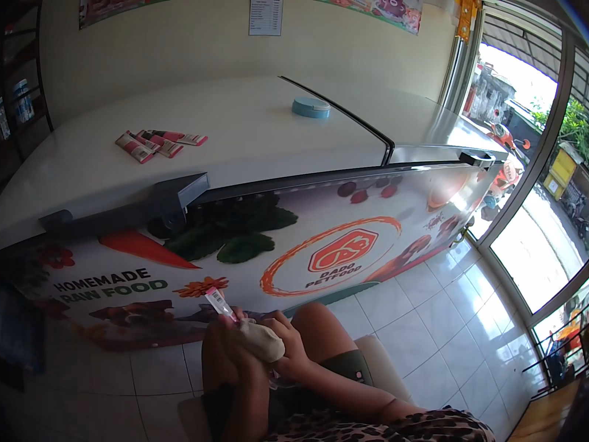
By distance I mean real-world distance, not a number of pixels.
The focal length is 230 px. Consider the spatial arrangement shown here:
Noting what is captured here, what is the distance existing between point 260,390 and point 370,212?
0.48 metres

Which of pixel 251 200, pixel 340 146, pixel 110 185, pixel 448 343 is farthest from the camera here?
pixel 448 343

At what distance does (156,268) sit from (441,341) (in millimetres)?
1351

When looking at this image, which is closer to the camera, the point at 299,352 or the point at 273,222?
the point at 299,352

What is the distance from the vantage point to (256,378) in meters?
0.28

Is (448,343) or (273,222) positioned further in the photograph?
(448,343)

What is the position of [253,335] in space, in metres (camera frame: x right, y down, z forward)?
(-0.055, 0.155, 0.276)

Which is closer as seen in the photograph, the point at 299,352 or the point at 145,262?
the point at 299,352

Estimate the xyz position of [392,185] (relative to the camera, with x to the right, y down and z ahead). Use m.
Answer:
(0.248, -0.090, 0.528)

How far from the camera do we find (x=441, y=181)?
63.3cm

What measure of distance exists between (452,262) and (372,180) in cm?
167.1

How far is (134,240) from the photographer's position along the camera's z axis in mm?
345

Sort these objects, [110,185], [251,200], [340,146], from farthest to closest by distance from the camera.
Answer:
[340,146] > [251,200] > [110,185]

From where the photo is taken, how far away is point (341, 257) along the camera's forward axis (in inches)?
27.12

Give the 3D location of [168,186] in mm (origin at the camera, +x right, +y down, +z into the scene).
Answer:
(-190, -53, 302)

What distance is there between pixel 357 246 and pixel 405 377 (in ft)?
2.38

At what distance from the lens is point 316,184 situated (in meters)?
0.43

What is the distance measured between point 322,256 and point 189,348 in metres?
0.78

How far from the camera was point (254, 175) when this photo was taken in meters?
0.36

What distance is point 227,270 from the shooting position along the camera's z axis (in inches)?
20.60

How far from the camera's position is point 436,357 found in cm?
83.8

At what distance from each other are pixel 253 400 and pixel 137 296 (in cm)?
39.5

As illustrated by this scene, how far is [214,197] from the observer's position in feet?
1.16
